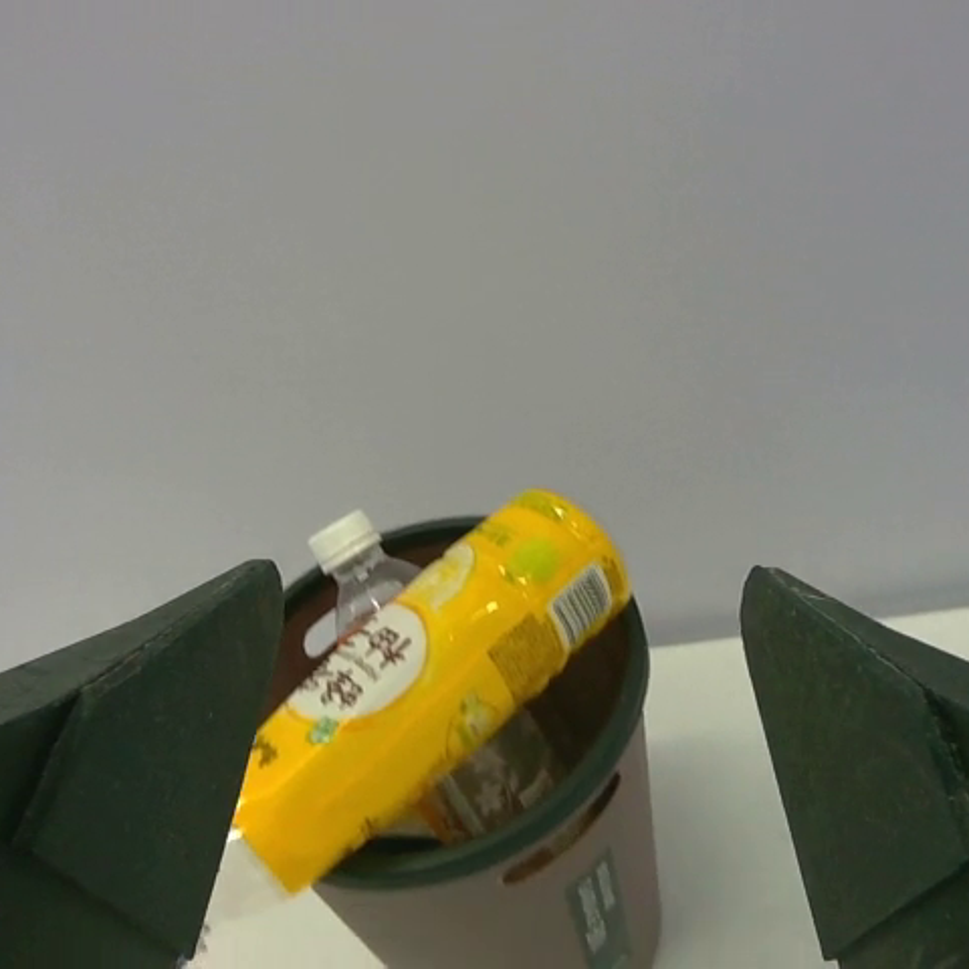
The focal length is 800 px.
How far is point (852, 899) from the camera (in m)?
0.099
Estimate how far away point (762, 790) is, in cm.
52.4
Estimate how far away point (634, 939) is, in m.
0.385
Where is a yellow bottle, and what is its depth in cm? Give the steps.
Pixel: (443, 665)
Edges: (366, 624), (476, 748)
Size in pixels = sqrt((476 - 366)**2 + (748 - 624)**2) = 166 px
Real size ~ 5.9 cm
Depth = focal length * real size / size in pixels = 800 * 5.9 / 166 = 28.4 cm
